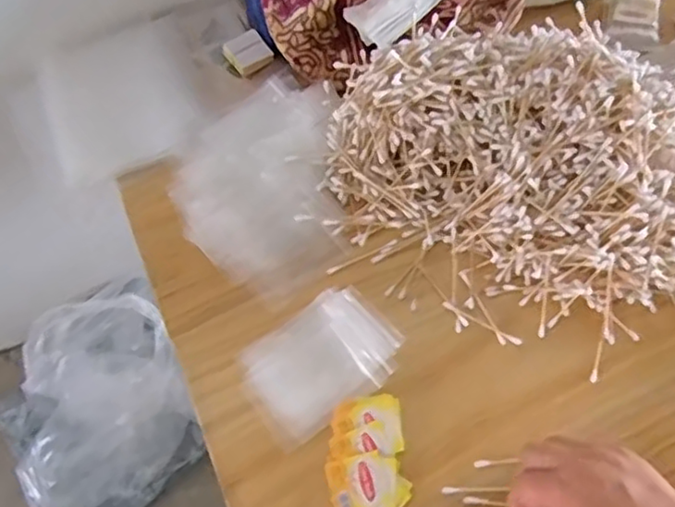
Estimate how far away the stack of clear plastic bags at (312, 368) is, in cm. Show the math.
Edges: (259, 413), (385, 319)
Real size: about 13.1 cm
Size in the image = sqrt((385 - 259)^2 + (413 - 319)^2) = 157 px
Focal length: about 660 px
Distance = focal length * real size / size in the image = 660 * 13.1 / 157 = 55.1 cm
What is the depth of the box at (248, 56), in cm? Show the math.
Edges: (228, 62), (263, 39)
Real size: about 4.7 cm
Size in the image = sqrt((263 - 228)^2 + (62 - 39)^2) = 42 px
Distance = focal length * real size / size in the image = 660 * 4.7 / 42 = 73.9 cm
